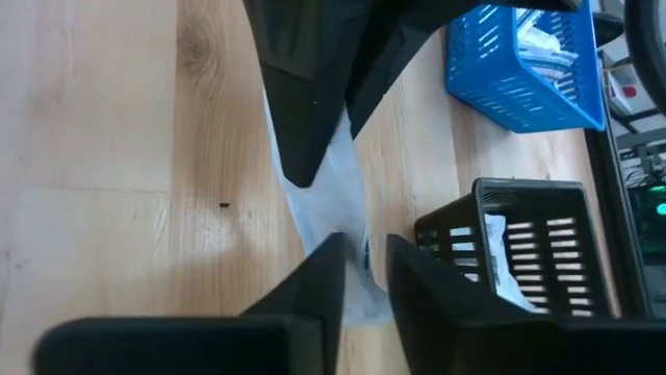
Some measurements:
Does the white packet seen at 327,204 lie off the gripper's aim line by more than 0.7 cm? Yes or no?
yes
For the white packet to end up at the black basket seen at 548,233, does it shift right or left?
right
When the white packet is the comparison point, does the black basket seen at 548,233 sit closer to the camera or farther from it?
farther
